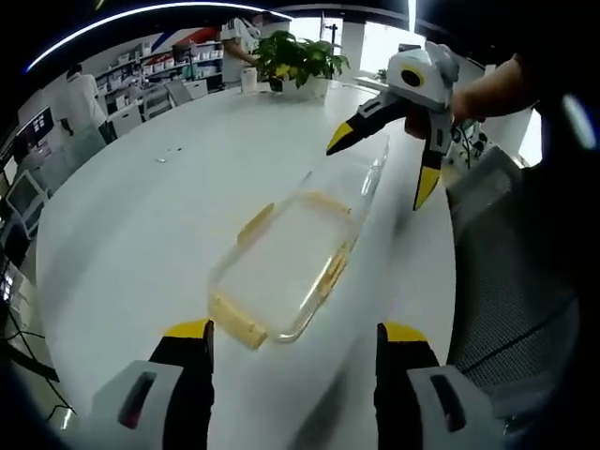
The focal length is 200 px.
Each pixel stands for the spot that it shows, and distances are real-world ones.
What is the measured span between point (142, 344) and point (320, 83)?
35.28 inches

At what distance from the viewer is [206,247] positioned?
0.723 feet

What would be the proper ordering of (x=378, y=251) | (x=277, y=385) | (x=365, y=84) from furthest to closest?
(x=365, y=84) → (x=378, y=251) → (x=277, y=385)

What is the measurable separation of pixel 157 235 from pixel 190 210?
2.42 inches

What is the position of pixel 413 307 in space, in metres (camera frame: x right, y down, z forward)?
(0.130, 0.083, 0.182)

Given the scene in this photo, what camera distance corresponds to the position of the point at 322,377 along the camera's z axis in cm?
13.9

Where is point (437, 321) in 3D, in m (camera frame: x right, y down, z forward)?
(0.162, 0.102, 0.169)

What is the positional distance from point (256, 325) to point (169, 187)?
283mm

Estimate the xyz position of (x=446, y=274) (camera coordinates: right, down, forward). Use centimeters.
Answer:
(20.4, 5.7, 21.0)

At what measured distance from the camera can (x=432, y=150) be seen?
0.538 ft

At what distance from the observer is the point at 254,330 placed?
0.152 meters

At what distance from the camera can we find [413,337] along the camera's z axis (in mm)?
79

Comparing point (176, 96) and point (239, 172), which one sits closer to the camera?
point (239, 172)

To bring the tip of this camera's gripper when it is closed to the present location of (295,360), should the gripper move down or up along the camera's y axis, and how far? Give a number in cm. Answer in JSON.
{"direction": "down", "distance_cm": 6.2}

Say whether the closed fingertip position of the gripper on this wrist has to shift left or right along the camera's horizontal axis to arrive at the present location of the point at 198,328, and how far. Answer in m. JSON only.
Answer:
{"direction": "left", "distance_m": 0.048}

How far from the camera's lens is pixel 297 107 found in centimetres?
61.7

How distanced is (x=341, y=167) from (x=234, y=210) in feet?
0.686

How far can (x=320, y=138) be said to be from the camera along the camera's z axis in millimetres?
431

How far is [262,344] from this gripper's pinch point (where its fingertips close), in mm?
66

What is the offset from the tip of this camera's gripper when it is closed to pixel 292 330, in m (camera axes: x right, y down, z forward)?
(-0.002, 0.039, 0.042)

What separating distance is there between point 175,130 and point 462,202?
31.48 inches

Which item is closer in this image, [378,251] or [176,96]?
[378,251]

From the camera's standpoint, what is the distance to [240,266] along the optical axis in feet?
0.677

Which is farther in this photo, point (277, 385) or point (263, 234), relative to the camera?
point (263, 234)

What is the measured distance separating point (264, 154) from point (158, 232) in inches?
9.56

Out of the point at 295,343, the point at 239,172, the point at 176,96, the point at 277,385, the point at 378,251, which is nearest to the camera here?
the point at 277,385

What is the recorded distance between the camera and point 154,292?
0.572ft
